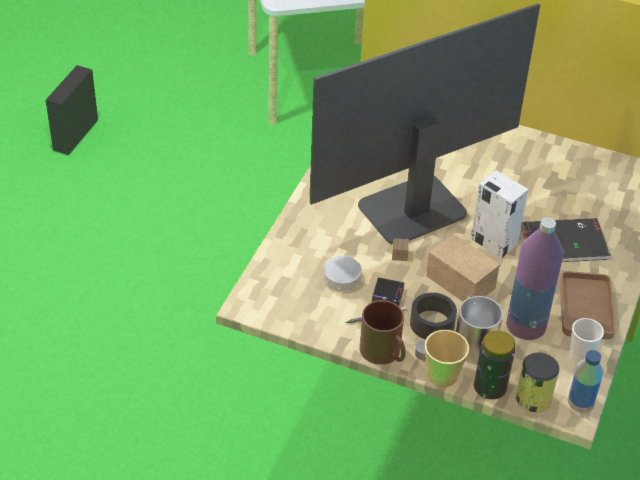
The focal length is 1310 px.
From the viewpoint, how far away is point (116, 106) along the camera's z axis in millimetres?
4344

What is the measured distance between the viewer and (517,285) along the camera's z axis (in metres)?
2.737

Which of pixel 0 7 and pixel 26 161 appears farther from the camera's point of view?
pixel 0 7

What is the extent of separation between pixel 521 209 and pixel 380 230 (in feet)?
1.083

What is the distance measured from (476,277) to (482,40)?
51.2 cm

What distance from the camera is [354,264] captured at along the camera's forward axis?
291.4 centimetres

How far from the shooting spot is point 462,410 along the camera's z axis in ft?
11.465

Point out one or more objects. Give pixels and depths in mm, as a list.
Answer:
- bottle (535,282): 2693 mm
- tray (587,300): 2902 mm

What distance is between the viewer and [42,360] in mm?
3571

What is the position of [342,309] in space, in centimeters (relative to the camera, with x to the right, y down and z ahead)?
(4.9, 15.2, 286.5)

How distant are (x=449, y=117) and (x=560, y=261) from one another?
1.511 feet

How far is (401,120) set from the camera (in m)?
2.856

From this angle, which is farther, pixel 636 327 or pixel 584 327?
pixel 636 327

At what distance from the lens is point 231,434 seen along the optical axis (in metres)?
3.416

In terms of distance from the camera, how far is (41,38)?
4.594 m

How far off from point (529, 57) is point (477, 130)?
20.5cm

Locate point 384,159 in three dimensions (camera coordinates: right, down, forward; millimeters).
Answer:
(144, -179, 2913)

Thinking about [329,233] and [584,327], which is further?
[329,233]
